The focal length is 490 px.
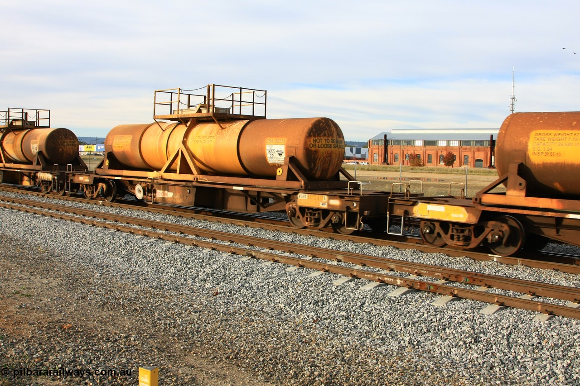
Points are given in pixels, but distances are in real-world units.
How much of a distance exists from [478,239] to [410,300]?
12.4ft

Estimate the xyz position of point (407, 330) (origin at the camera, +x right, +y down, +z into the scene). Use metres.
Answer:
(1.47, 1.72, 6.11)

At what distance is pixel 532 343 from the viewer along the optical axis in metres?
5.64

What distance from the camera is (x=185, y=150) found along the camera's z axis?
16.1m

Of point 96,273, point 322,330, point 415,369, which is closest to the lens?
point 415,369

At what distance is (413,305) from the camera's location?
22.6 feet

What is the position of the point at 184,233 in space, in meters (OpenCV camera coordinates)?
(-2.76, 1.05, 12.73)

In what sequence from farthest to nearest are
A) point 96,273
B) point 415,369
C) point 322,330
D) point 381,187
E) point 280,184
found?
point 381,187, point 280,184, point 96,273, point 322,330, point 415,369

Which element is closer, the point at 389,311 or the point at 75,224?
the point at 389,311

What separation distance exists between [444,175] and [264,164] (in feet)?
123

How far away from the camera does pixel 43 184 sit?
23.8 m

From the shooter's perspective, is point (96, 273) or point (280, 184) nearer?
point (96, 273)

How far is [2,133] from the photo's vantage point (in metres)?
27.8

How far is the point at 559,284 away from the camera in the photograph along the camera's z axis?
8.23m

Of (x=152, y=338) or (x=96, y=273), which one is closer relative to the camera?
(x=152, y=338)

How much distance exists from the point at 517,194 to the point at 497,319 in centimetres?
408

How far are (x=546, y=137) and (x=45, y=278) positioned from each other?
31.3ft

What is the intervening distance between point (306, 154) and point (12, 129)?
21.4 meters

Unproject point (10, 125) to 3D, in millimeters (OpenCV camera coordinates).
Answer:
(-15535, -3749, 27094)

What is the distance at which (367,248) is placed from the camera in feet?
35.7

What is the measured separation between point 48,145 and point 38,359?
832 inches

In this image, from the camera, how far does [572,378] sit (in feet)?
16.0

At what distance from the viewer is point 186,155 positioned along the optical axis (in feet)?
52.6
